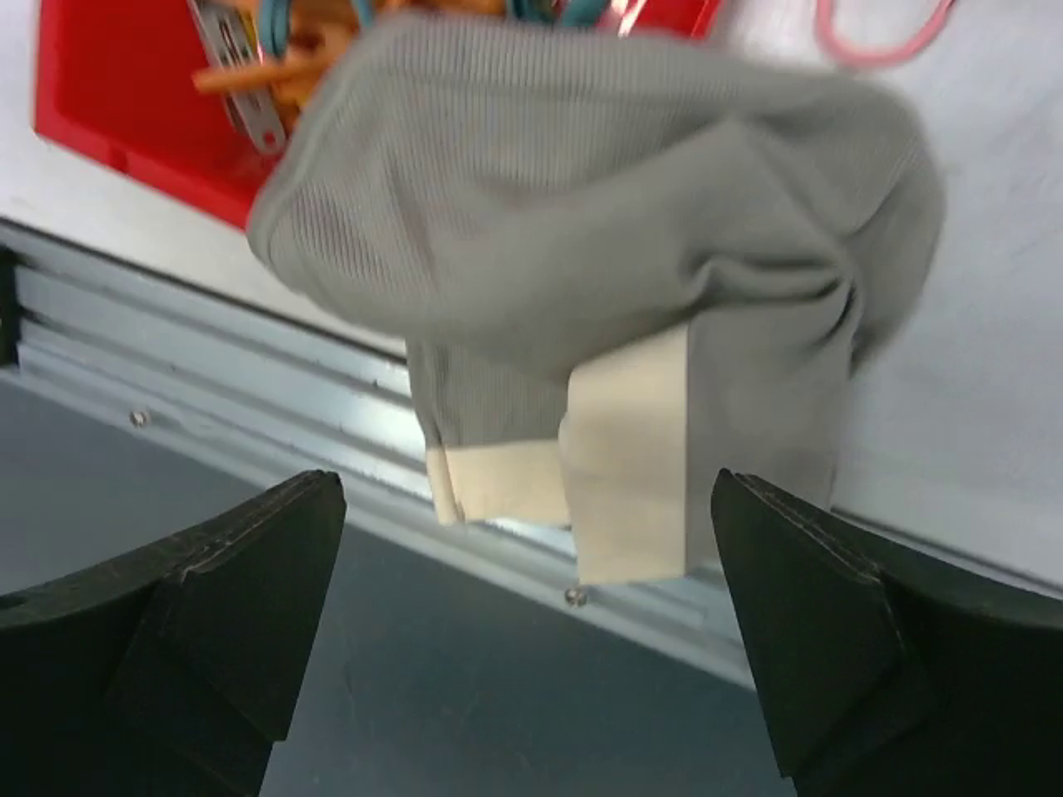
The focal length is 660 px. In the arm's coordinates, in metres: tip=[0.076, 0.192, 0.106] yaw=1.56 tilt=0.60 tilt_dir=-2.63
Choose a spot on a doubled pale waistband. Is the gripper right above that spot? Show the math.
Doubled pale waistband: at (623, 449)
Going straight down, the gripper lands at: (574, 401)
Offset right in the image ≈ 0.016 m
Offset up in the image ≈ -0.013 m
Image right, in the arm's axes = (cos(yaw), sin(yaw)) = (cos(1.56), sin(1.56)) = (0.011, 1.000)
Image up, in the arm's axes = (-sin(yaw), cos(yaw)) = (-1.000, 0.011)
Move = offset right × image right + offset up × image up = 0.016 × (0.011, 1.000) + (-0.013) × (-1.000, 0.011) = (0.013, 0.016) m
New position = tip + move = (0.076, 0.192) + (0.013, 0.016) = (0.089, 0.208) m
Length of the move = √(0.013² + 0.016²) = 0.021 m
Lined up (within 0.02 m)? 0.021 ≥ 0.02, so no
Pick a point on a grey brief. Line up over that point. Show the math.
Grey brief: at (582, 249)
Going straight down, the gripper lands at: (574, 401)
Offset right in the image ≈ 0.004 m
Offset up in the image ≈ 0.046 m
Image right, in the arm's axes = (cos(yaw), sin(yaw)) = (cos(1.56), sin(1.56)) = (0.011, 1.000)
Image up, in the arm's axes = (-sin(yaw), cos(yaw)) = (-1.000, 0.011)
Move = offset right × image right + offset up × image up = 0.004 × (0.011, 1.000) + 0.046 × (-1.000, 0.011) = (-0.046, 0.005) m
New position = tip + move = (0.076, 0.192) + (-0.046, 0.005) = (0.030, 0.197) m
Length of the move = √((-0.046)² + 0.005²) = 0.046 m
Lined up before moving (within 0.02 m)? 0.046 ≥ 0.02, so no
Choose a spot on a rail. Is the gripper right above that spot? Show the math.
Rail: at (200, 382)
Going straight down, the gripper lands at: (574, 401)
Offset right in the image ≈ -0.202 m
Offset up in the image ≈ -0.036 m, after correcting for the viewing angle (in raw pixels, the point is above the landing spot)
Image right, in the arm's axes = (cos(yaw), sin(yaw)) = (cos(1.56), sin(1.56)) = (0.011, 1.000)
Image up, in the arm's axes = (-sin(yaw), cos(yaw)) = (-1.000, 0.011)
Move = offset right × image right + offset up × image up = -0.202 × (0.011, 1.000) + (-0.036) × (-1.000, 0.011) = (0.034, -0.202) m
New position = tip + move = (0.076, 0.192) + (0.034, -0.202) = (0.110, -0.010) m
Length of the move = √(0.034² + (-0.202)²) = 0.205 m
Lined up (within 0.02 m)? 0.205 ≥ 0.02, so no
